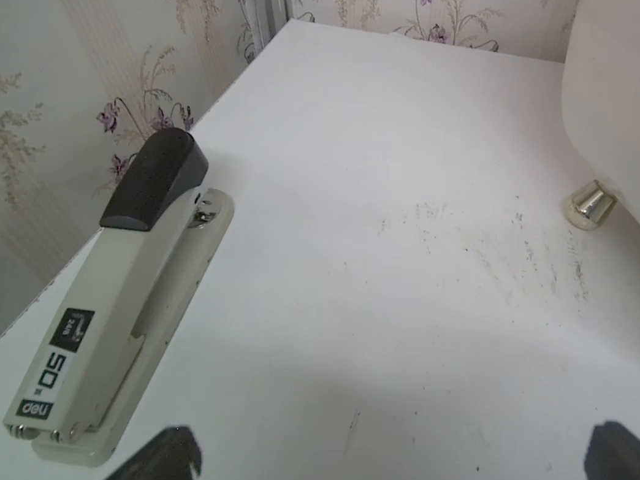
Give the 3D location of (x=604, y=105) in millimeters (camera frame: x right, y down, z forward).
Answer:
(140, -62, 179)

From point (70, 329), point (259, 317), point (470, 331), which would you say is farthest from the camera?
point (259, 317)

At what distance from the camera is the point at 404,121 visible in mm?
335

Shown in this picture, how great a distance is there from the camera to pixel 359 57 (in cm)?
40.5

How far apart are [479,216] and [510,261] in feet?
0.124

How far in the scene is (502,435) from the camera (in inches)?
7.21

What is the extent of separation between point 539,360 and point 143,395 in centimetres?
19.5

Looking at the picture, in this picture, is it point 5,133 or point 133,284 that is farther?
point 5,133

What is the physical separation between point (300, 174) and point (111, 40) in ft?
0.544

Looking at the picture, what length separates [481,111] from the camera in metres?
0.335

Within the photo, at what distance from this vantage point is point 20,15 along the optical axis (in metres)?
0.268

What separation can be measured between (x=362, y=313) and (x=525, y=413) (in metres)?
0.093

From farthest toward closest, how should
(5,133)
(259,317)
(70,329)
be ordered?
(5,133)
(259,317)
(70,329)

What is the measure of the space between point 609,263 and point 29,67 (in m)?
0.372

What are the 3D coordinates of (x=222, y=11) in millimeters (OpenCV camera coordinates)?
(-95, -218, 430)

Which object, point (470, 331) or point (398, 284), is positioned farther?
point (398, 284)

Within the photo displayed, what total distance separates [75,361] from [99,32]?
22.9 centimetres

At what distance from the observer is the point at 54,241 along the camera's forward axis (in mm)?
322

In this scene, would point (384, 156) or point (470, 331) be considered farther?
point (384, 156)

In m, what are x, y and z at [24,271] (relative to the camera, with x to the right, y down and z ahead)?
(-0.186, 0.018, 0.309)

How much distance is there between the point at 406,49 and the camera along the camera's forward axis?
0.407 meters

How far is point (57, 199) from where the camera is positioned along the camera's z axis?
0.317m

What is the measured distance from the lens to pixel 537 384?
7.62 inches
